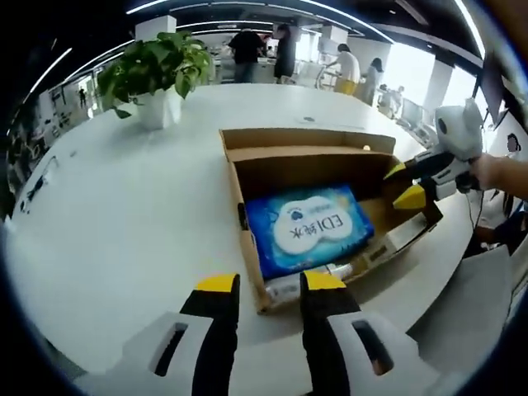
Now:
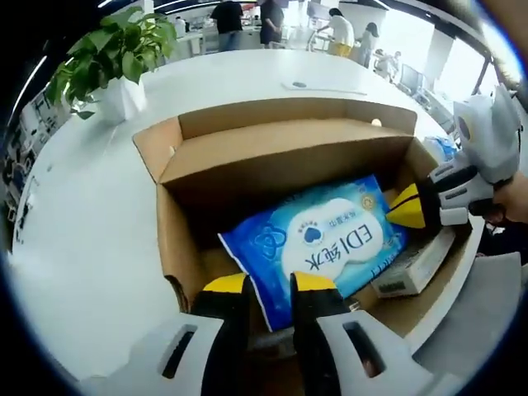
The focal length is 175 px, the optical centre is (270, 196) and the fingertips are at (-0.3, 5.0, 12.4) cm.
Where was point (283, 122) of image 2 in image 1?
[296, 145]
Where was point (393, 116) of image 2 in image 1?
[378, 142]
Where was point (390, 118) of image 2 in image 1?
[376, 143]
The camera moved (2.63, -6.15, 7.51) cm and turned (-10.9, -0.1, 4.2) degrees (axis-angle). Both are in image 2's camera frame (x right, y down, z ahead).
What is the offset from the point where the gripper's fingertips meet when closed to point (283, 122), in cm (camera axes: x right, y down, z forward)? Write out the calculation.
In image 1: (296, 145)
Lens distortion: too large to triangulate
Estimated depth ≈ 25.2 cm
Right of the camera ≈ 2.0 cm
Down from the camera ≈ -11.4 cm
From the fingertips = (right, down, depth) - fingertips = (2.0, -11.4, 25.2) - (-0.3, 5.0, 12.4) = (2.3, -16.4, 12.8) cm
Between the fingers? no
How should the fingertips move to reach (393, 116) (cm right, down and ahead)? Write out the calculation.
In image 1: (378, 142)
Lens distortion: too large to triangulate
Estimated depth ≈ 19.6 cm
Right of the camera ≈ 18.7 cm
Down from the camera ≈ -12.2 cm
From the fingertips = (right, down, depth) - fingertips = (18.7, -12.2, 19.6) - (-0.3, 5.0, 12.4) = (19.0, -17.2, 7.2) cm
Between the fingers? no
